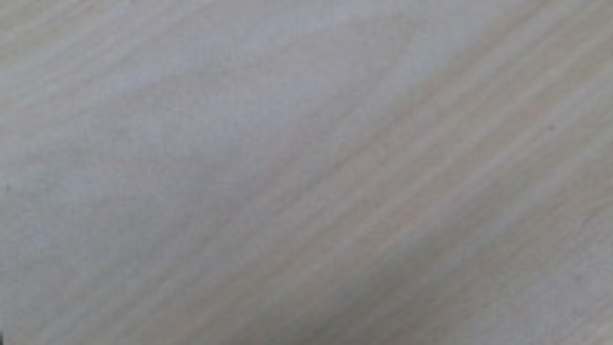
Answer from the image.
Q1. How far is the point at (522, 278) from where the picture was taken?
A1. about 14.9 centimetres

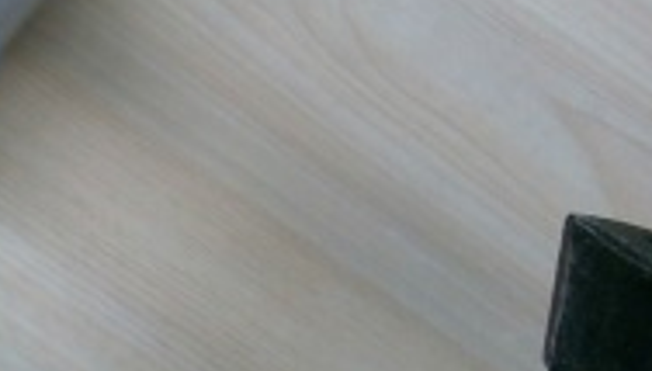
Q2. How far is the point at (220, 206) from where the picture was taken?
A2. about 20.7 centimetres

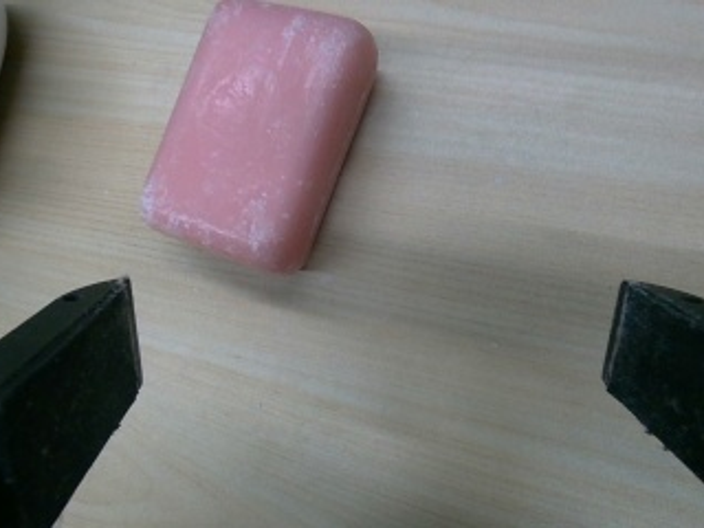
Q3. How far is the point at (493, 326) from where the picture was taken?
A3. about 14.5 centimetres

